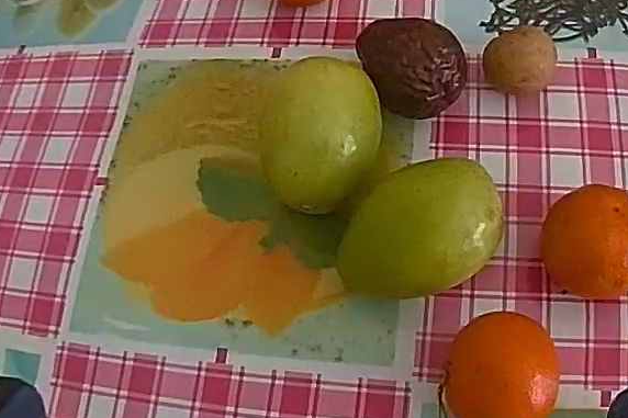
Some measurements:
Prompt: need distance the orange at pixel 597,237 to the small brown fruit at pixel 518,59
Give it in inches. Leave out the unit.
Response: 2.8

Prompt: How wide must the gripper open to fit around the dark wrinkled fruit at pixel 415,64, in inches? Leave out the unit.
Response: 1.3

